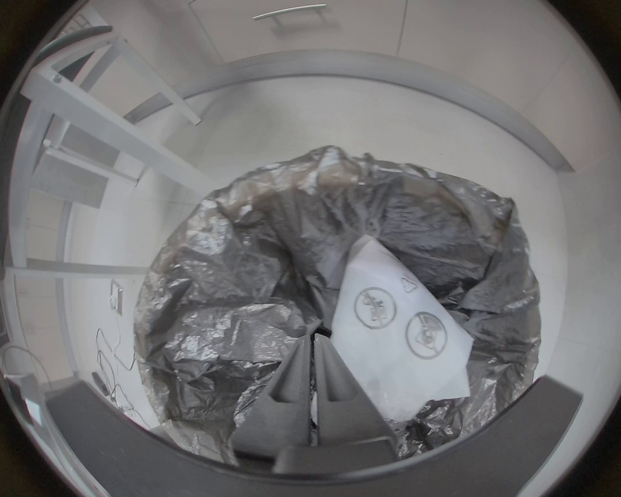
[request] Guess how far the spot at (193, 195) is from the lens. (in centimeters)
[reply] roughly 36.4 cm
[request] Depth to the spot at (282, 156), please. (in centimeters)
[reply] roughly 34.0 cm
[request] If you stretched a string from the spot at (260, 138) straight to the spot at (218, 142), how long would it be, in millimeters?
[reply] roughly 132 mm
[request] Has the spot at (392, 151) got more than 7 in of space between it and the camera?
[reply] yes
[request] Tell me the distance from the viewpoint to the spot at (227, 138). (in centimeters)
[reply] roughly 36.9 cm
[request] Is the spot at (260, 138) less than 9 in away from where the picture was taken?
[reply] no
